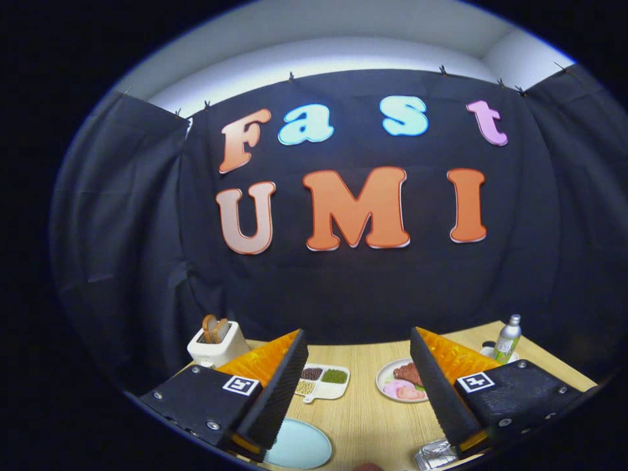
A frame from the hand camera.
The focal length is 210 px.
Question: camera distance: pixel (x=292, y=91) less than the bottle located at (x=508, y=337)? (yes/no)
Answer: no

